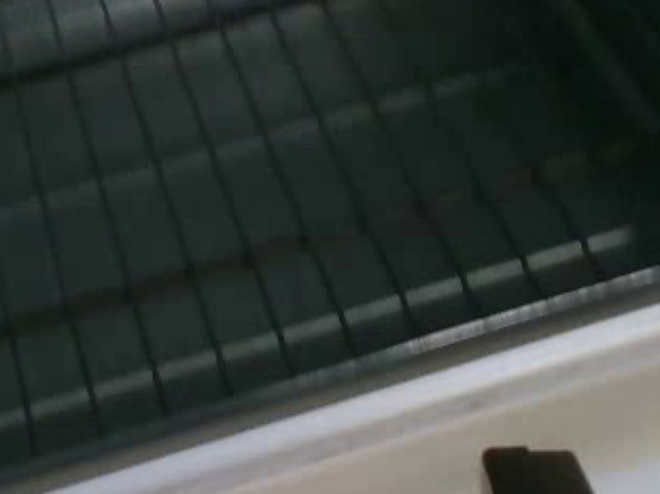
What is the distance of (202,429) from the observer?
0.436 metres

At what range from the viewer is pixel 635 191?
0.499 m

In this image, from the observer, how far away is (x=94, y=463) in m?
0.429

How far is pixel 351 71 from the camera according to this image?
1.860 feet

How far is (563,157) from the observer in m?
0.515

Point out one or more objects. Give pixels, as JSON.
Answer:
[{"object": "wire rack", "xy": [215, 217]}]

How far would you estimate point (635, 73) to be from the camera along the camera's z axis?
20.94 inches

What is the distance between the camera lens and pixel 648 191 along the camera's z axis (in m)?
0.499
